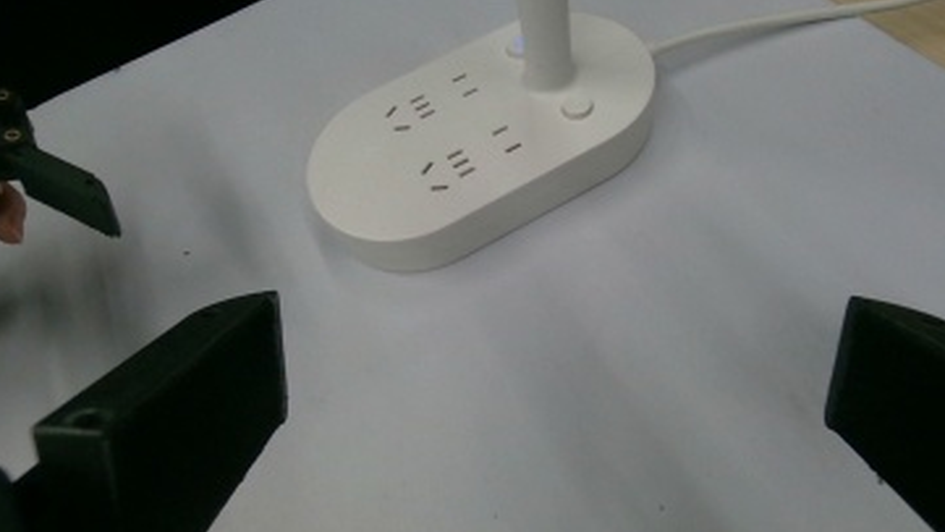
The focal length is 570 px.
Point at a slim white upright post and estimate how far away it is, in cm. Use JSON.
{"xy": [540, 11], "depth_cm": 24.1}
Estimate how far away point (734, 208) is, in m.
0.265
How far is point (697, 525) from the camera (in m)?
0.203
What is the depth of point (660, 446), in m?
0.218
